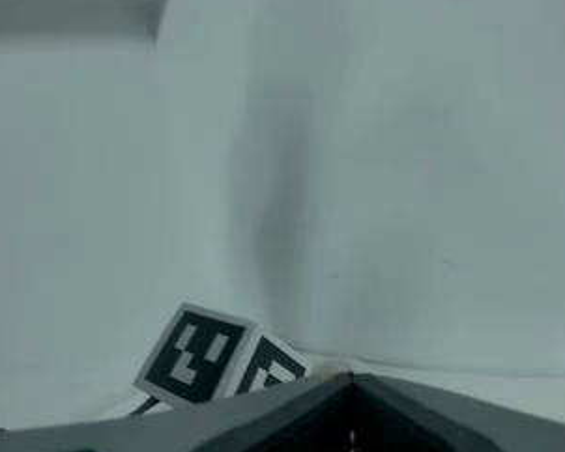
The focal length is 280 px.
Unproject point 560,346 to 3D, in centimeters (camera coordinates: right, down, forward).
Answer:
(29.0, 13.5, 19.6)

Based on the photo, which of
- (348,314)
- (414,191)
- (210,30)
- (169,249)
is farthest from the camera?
(169,249)

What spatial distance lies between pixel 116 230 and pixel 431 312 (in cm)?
64.0

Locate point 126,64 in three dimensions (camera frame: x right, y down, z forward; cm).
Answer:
(-41.9, -40.7, 66.6)

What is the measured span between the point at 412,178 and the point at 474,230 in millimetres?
92

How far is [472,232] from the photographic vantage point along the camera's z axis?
0.839ft

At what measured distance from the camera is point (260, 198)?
50.3 cm

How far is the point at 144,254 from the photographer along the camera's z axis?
651 mm

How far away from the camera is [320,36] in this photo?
0.34m

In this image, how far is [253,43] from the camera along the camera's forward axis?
43.2 centimetres

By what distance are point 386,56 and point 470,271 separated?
0.27 metres

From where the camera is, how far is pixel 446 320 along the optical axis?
298 mm

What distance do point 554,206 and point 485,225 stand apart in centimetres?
7.4

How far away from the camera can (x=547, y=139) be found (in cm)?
18.1

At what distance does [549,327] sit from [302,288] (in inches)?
14.56

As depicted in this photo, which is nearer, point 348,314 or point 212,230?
point 348,314

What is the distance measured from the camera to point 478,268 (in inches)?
10.14

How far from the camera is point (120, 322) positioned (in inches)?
23.06

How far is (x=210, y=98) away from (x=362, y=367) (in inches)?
22.43

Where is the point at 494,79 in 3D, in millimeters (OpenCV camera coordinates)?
(196, -147, 204)

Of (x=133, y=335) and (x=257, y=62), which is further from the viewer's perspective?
(x=133, y=335)

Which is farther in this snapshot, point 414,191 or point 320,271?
point 320,271

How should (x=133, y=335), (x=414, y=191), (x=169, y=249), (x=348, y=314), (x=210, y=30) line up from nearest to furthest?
(x=414, y=191) < (x=348, y=314) < (x=210, y=30) < (x=133, y=335) < (x=169, y=249)
